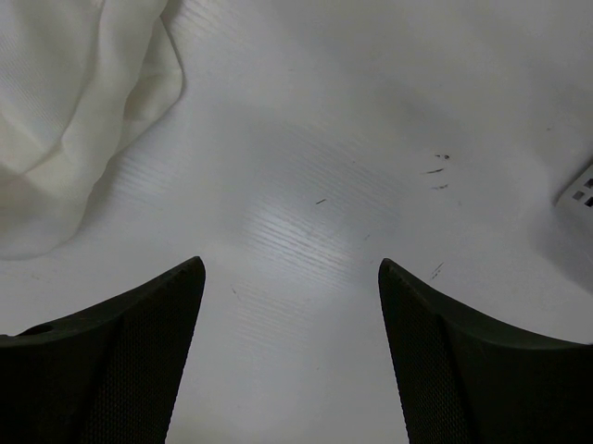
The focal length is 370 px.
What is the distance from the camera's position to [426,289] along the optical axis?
10.4cm

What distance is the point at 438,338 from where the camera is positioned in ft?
0.265

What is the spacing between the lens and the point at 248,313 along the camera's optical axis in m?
0.289

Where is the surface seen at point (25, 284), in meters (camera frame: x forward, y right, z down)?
(0.250, -0.195, 0.045)

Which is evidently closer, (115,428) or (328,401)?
(115,428)

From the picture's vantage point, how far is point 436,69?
21.4 cm

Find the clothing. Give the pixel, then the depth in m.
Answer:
[74, 111], 0.161 m

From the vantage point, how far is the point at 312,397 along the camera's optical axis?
0.352 metres

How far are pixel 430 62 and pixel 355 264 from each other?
147 millimetres

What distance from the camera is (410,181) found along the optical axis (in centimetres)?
24.9

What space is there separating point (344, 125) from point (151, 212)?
0.136 metres

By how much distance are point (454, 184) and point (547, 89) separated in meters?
0.080

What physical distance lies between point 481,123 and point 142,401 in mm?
238

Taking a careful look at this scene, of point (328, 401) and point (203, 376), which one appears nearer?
point (203, 376)

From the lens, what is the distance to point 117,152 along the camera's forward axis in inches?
8.36

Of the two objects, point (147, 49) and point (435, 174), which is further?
point (435, 174)

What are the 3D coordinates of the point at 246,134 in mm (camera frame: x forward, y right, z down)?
(219, -35, -51)

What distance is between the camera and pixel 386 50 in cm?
20.6
